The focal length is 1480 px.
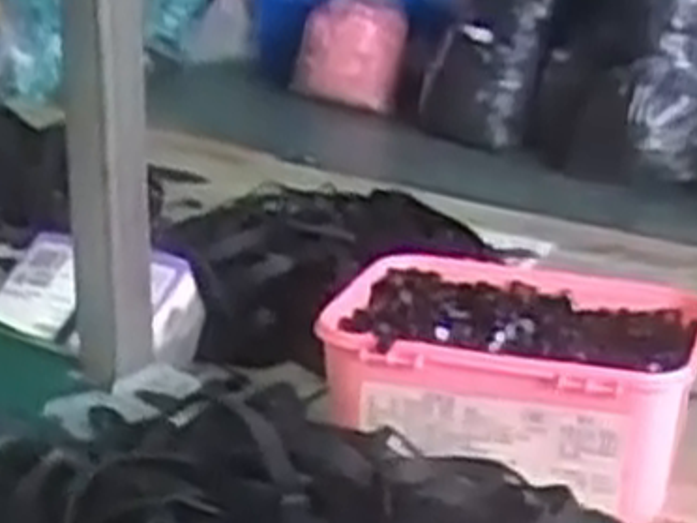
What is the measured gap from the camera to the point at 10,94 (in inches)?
61.60

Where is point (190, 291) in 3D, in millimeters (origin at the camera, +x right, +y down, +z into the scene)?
(-110, 22, 1057)

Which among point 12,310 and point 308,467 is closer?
point 308,467

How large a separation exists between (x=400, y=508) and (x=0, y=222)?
0.862 metres

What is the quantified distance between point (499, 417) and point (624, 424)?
0.070 metres

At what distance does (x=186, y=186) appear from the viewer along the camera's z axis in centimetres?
161.8

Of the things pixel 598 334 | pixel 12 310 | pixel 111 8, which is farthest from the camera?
pixel 12 310

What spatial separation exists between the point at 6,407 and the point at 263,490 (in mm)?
224

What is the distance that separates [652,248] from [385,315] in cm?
50.0

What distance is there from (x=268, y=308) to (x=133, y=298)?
26.0 centimetres

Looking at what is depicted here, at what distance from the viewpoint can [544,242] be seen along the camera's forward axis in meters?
1.390

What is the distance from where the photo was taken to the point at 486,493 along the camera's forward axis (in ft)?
2.291

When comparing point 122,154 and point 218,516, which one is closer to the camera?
point 218,516

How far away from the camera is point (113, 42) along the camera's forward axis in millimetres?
805

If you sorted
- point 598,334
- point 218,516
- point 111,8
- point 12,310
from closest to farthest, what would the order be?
point 218,516 → point 111,8 → point 598,334 → point 12,310

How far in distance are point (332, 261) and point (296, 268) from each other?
35 mm

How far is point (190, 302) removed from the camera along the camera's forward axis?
3.455ft

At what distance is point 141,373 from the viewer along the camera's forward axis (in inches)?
33.10

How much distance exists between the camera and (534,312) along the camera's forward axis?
914 mm

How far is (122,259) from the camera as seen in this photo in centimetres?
85.0

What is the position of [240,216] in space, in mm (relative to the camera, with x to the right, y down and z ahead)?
(-86, -36, 1229)

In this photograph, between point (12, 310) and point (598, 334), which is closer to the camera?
point (598, 334)

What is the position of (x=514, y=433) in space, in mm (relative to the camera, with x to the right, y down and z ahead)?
(92, 95, 808)
